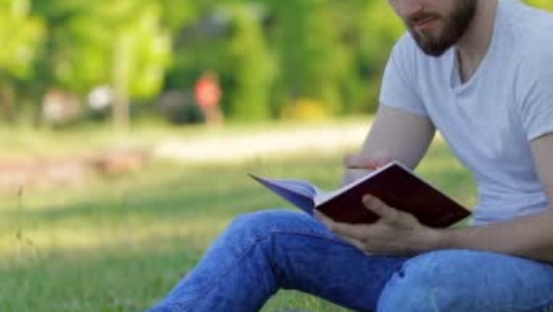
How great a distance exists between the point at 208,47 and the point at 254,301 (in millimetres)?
31095

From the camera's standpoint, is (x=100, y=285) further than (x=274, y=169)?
No

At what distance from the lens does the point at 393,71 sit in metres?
3.96

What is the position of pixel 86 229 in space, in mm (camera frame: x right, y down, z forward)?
(-1191, 457, 8010)

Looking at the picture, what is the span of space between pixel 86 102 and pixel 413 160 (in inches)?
1275

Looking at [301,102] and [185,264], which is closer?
[185,264]

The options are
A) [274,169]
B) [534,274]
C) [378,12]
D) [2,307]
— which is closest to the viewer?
[534,274]

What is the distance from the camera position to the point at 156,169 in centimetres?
1380

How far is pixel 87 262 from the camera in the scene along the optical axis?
640 cm

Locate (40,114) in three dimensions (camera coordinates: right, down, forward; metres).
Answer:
(-6.57, -1.14, 35.65)

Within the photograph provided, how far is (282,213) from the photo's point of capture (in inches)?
148

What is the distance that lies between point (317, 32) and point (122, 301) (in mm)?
28262

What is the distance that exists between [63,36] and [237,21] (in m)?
4.32

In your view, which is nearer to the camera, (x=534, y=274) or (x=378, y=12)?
(x=534, y=274)

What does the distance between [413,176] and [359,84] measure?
100ft

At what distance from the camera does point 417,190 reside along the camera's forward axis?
10.9 ft

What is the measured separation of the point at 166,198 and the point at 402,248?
21.2ft

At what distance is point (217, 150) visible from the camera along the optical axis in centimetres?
1675

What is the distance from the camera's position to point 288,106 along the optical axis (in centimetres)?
3336

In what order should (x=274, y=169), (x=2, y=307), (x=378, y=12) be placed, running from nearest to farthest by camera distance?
(x=2, y=307), (x=274, y=169), (x=378, y=12)

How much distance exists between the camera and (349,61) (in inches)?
1335

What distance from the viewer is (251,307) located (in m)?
3.64

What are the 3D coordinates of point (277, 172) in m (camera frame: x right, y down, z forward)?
(0.01, 0.14, 10.71)
